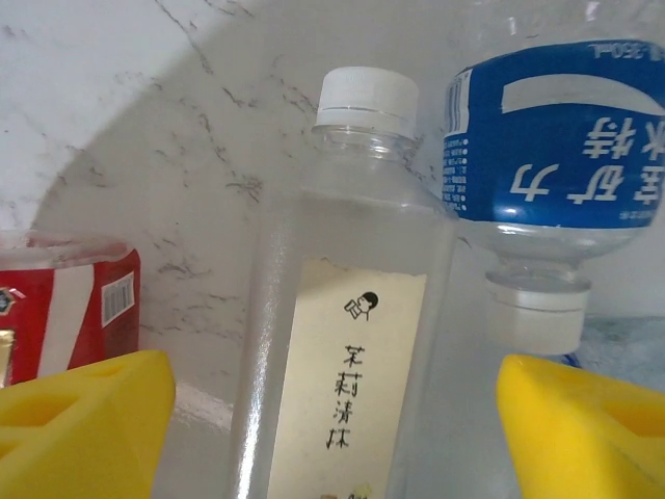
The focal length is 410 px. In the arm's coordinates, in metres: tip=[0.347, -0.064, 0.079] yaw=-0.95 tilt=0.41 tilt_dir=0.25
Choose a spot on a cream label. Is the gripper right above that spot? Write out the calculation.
Cream label: at (353, 313)
Spot straight below the gripper: (329, 356)
Offset right in the image ≈ 0.007 m
Offset up in the image ≈ 0.011 m
Image right, in the arm's axes = (cos(yaw), sin(yaw)) = (cos(-0.95), sin(-0.95)) = (0.582, -0.813)
Image up, in the arm's axes = (-sin(yaw), cos(yaw)) = (0.813, 0.582)
Move = offset right · image right + offset up · image up = 0.007 · (0.582, -0.813) + 0.011 · (0.813, 0.582) = (0.013, 0.001) m
Target = tip + move = (0.347, -0.064) + (0.013, 0.001) = (0.360, -0.063) m
Distance to move = √(0.013² + 0.001²) = 0.013 m
Lined up (within 0.02 m)? 0.013 < 0.02, so yes
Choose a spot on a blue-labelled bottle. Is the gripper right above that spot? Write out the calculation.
Blue-labelled bottle: at (551, 136)
Spot straight below the gripper: (329, 356)
Offset right in the image ≈ 0.058 m
Offset up in the image ≈ 0.057 m
Image right, in the arm's axes = (cos(yaw), sin(yaw)) = (cos(-0.95), sin(-0.95)) = (0.582, -0.813)
Image up, in the arm's axes = (-sin(yaw), cos(yaw)) = (0.813, 0.582)
Move = offset right · image right + offset up · image up = 0.058 · (0.582, -0.813) + 0.057 · (0.813, 0.582) = (0.080, -0.014) m
Target = tip + move = (0.347, -0.064) + (0.080, -0.014) = (0.427, -0.078) m
Distance to move = √(0.080² + (-0.014)²) = 0.081 m
Lined up (within 0.02 m)? 0.081 ≥ 0.02, so no
